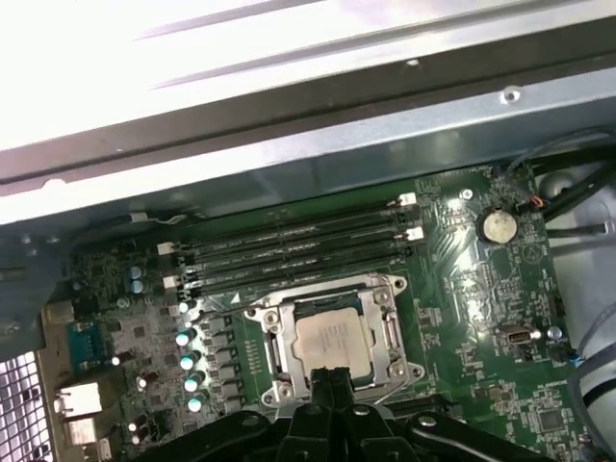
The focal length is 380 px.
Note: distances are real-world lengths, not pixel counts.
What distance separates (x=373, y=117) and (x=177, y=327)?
7.94 inches

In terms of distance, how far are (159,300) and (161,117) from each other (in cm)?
17.8

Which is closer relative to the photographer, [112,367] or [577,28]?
[577,28]

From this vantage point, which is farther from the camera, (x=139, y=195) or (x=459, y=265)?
(x=459, y=265)

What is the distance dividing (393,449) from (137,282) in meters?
0.194

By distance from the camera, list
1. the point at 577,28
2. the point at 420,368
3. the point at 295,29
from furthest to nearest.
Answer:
1. the point at 295,29
2. the point at 420,368
3. the point at 577,28

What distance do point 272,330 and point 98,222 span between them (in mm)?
117

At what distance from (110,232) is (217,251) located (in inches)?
2.44

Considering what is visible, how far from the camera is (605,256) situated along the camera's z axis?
0.247 metres

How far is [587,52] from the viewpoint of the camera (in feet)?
0.289

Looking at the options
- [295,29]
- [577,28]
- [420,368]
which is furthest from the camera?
[295,29]

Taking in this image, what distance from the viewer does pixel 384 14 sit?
0.868 ft

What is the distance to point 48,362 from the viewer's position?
0.711 feet

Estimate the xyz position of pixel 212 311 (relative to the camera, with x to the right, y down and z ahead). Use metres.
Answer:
(-0.060, 0.049, 0.243)

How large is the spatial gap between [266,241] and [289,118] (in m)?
0.153

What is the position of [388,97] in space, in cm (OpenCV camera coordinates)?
(2.0, -3.3, 9.1)

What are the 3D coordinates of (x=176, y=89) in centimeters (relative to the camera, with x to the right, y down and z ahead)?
(-9.3, -10.4, 27.2)

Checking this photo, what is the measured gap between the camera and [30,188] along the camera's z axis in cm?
9.6

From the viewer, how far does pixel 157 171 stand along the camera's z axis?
9.4 centimetres

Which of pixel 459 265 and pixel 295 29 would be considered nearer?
pixel 459 265

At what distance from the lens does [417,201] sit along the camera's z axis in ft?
0.782

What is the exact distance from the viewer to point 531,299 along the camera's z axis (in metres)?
0.235

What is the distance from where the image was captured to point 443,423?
10.6 cm
